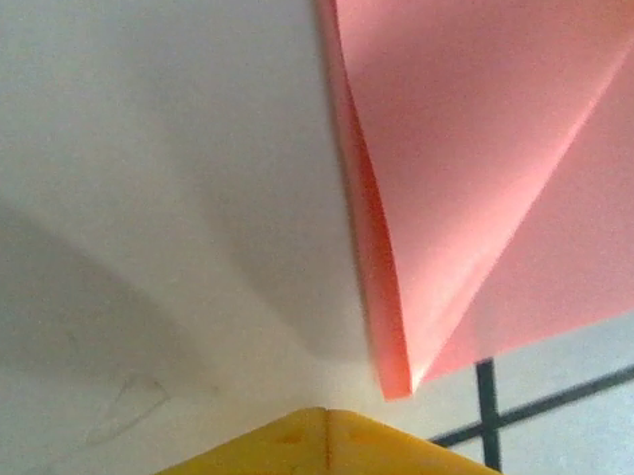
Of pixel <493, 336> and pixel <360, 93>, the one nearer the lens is pixel <360, 93>.
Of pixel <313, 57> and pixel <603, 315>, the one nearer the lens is pixel <313, 57>.
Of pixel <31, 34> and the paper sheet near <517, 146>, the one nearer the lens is pixel <31, 34>.
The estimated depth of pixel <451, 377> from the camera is 10.3 cm.
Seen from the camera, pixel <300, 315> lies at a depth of 9.0 cm.
